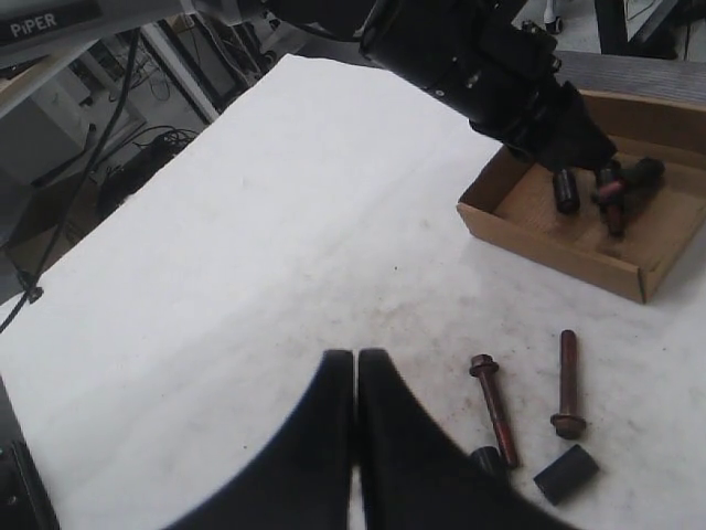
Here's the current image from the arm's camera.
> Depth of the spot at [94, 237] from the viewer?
Roughly 764 mm.
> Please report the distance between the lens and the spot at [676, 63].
Roughly 498 mm.
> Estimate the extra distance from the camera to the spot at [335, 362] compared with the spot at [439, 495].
Roughly 41 mm.
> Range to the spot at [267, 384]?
Roughly 464 mm.
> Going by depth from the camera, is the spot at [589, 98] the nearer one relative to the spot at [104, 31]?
No.
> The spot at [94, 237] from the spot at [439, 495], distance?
Roughly 793 mm.
